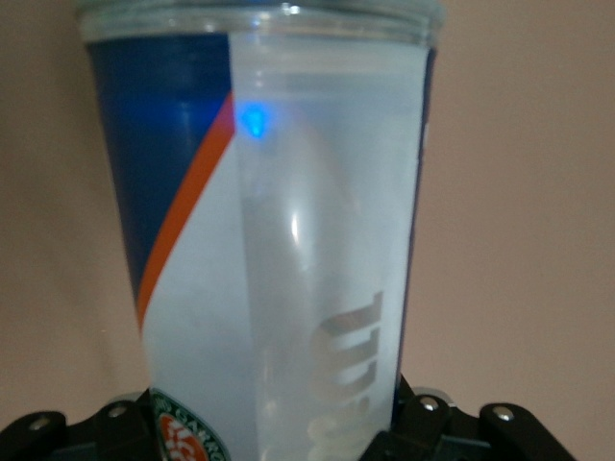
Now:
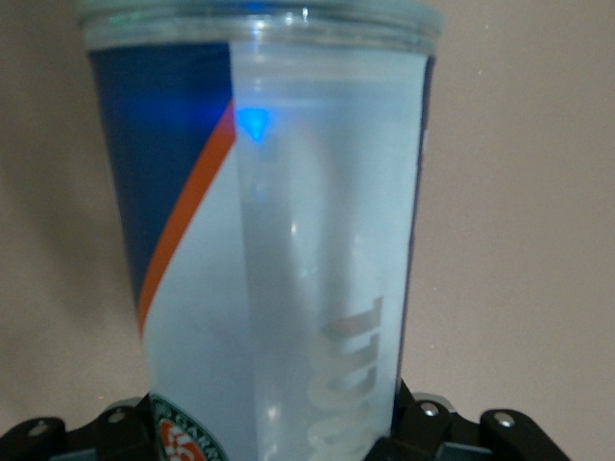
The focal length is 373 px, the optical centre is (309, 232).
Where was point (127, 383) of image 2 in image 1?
[120, 324]
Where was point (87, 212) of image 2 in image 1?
[95, 215]
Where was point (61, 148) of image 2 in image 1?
[80, 177]
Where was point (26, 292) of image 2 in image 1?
[58, 265]
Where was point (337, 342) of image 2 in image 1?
moved
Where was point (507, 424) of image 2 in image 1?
on the gripper
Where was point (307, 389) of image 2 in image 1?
moved
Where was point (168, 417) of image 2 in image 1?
on the gripper
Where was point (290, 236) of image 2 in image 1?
moved
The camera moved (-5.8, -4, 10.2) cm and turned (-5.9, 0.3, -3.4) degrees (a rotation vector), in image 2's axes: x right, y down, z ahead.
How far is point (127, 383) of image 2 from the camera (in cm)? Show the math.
Match in image 1: (120, 324)
Lens distortion: small
Without the rotation = (120, 324) rotated by (5.9, -0.3, 3.4) degrees = (117, 273)
Shift in y = 273 - 383 = -110 px
Pixels from centre = 273 - 232 = 41 px
Depth = (focal length × move down - pixels from centre × move ahead) / shift = (373 × (-4) - 41 × 10.2) / (-110) = (-1492 - 418.2) / (-110) = -1910.2 / (-110) = 17.4 cm
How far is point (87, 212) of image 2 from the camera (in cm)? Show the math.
Match in image 1: (95, 215)
Lens distortion: small
Without the rotation = (95, 215) rotated by (5.9, -0.3, 3.4) degrees = (92, 163)
Shift in y = 163 - 212 = -49 px
Pixels from centre = 163 - 232 = -69 px
Depth = (focal length × move down - pixels from centre × move ahead) / shift = (373 × (-4) - (-69) × 10.2) / (-49) = (-1492 - (-703.8)) / (-49) = -788.2 / (-49) = 16.1 cm
